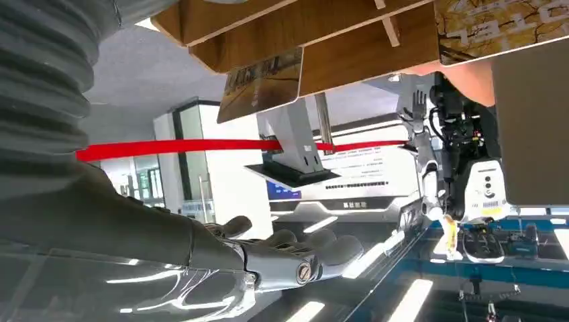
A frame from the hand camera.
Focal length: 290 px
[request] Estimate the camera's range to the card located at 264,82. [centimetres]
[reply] 15.2 centimetres, roughly.
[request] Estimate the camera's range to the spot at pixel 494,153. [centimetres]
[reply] 159.6 centimetres, roughly.
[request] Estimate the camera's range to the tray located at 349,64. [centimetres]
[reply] 16.1 centimetres, roughly.
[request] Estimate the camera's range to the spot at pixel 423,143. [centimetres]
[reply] 174.4 centimetres, roughly.
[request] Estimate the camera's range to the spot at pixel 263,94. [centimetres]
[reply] 15.0 centimetres, roughly.
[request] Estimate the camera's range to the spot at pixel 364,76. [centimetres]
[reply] 15.7 centimetres, roughly.
